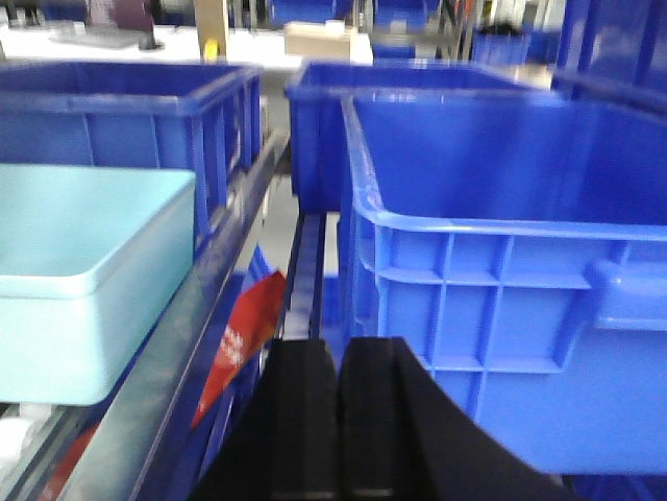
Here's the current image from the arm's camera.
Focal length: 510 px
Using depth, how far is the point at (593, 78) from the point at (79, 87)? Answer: ~75.3 cm.
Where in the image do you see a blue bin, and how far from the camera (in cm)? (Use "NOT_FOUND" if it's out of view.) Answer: (417, 303), 26.2 cm
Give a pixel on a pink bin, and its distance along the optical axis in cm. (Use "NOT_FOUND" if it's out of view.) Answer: NOT_FOUND
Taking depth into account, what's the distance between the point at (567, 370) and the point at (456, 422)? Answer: ~22.7 cm.
